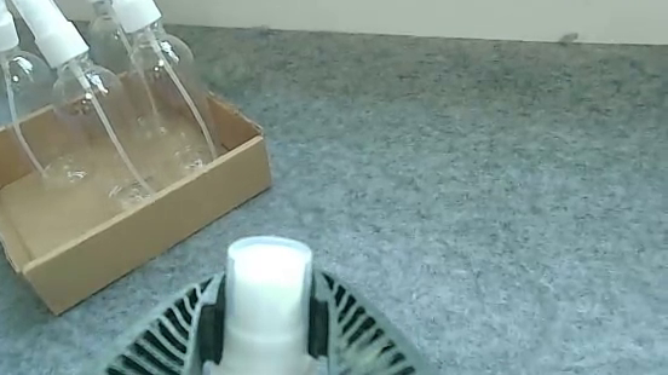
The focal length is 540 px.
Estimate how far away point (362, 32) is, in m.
0.49
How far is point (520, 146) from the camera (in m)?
0.35
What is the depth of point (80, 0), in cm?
59.3
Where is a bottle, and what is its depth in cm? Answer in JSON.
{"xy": [91, 96], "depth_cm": 30.4}
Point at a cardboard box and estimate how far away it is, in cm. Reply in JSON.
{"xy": [72, 254], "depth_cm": 28.4}
